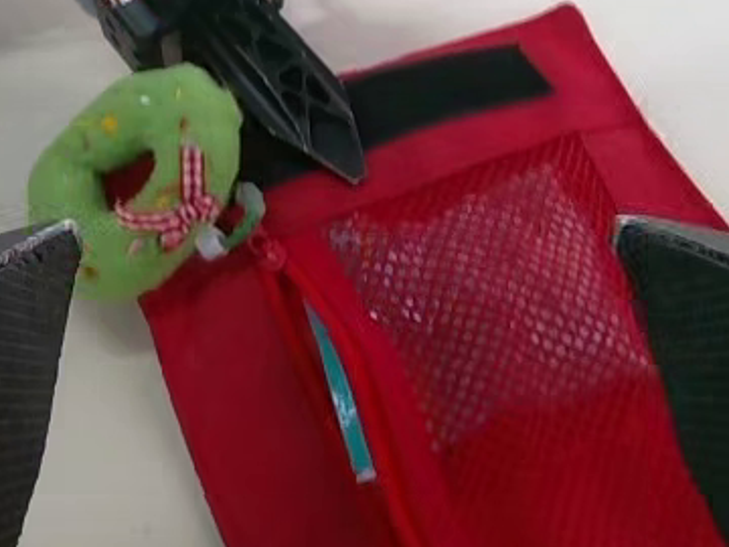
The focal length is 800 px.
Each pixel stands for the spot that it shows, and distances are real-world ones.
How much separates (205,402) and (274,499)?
3.3cm

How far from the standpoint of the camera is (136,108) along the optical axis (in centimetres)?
22.3

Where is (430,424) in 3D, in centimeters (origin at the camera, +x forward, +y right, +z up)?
(21.9, 1.7, -4.0)

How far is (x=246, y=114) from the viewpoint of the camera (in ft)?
0.796

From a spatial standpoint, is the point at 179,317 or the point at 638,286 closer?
the point at 638,286

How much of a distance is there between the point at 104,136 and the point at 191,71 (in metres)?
0.033

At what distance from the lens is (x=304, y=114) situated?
0.244 meters

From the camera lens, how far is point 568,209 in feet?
0.863

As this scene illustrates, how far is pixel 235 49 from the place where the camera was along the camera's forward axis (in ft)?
0.785

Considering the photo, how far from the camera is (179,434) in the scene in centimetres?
21.7

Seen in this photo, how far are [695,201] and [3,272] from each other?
0.824 ft

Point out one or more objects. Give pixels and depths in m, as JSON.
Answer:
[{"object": "thin teal strip", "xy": [345, 412], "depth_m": 0.215}]

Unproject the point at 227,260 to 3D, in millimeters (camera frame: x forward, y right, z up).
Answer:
(243, -43, 4)

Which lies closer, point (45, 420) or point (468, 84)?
point (45, 420)

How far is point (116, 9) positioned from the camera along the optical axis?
9.33 inches

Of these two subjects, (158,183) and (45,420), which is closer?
(45,420)

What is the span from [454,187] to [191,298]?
91mm

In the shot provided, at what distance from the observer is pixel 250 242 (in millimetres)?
239
